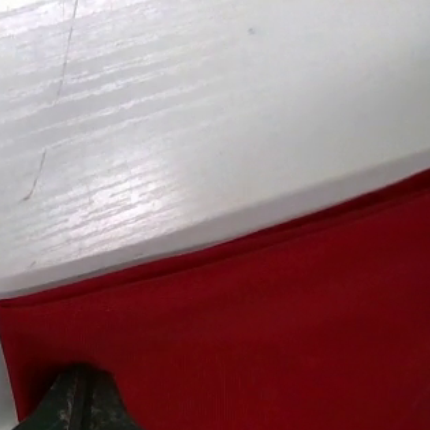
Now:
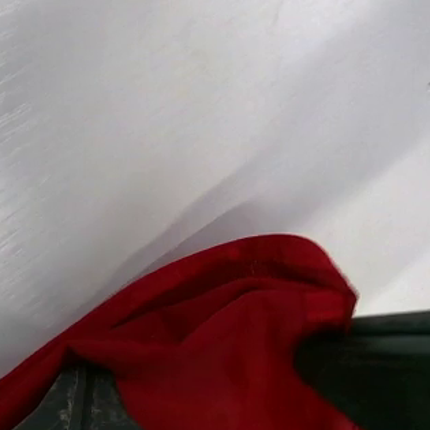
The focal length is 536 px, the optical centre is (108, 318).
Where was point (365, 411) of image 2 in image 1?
moved
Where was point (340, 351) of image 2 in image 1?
moved
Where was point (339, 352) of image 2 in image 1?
moved
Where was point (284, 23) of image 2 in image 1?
out of view
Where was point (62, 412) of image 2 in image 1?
on the gripper
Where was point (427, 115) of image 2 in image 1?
out of view
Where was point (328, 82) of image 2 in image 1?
out of view
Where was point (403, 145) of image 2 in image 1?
out of view
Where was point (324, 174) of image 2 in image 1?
out of view
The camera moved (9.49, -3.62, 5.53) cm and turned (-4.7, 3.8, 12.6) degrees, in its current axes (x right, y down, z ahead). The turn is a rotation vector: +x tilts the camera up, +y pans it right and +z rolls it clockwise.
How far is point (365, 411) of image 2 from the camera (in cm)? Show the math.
Match in image 1: it moved, so can't triangulate
Depth by eye ≈ 13.2 cm
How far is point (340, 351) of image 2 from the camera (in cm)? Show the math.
Match in image 1: it moved, so can't triangulate
Depth by eye ≈ 12.9 cm
